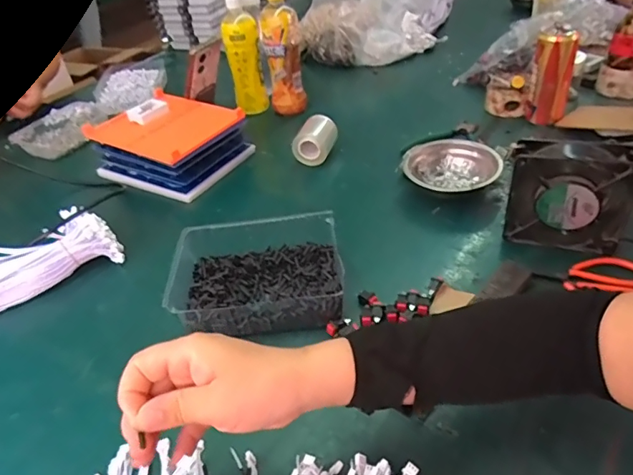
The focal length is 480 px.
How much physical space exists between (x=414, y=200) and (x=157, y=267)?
13.89 inches

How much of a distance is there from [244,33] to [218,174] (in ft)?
0.95

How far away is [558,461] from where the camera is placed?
377 mm

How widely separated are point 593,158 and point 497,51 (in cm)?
51.3

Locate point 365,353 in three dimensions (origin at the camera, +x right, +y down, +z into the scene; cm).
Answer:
(3.3, 7.7, 32.2)

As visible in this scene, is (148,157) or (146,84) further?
(146,84)

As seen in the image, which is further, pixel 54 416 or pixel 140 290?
pixel 140 290

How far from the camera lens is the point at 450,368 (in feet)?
1.11

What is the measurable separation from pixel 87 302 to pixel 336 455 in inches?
13.80

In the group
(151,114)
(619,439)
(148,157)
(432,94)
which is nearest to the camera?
(619,439)

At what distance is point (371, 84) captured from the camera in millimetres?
1108

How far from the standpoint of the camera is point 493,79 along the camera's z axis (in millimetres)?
816

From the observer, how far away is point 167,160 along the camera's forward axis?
2.266 ft

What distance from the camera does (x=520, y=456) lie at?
383 mm

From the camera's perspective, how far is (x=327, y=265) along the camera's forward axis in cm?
55.2

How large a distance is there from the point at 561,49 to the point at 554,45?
0.01 meters

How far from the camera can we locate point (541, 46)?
0.74m

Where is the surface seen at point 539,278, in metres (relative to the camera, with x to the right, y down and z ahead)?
(0.243, 0.045, 0.527)

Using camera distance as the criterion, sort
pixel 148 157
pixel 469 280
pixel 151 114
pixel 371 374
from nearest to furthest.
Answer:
1. pixel 371 374
2. pixel 469 280
3. pixel 148 157
4. pixel 151 114

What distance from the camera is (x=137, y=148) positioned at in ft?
2.35

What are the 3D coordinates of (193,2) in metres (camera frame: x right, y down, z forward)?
(-0.326, -0.624, 1.281)

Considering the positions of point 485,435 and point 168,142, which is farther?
point 168,142

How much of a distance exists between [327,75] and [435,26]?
0.31 m
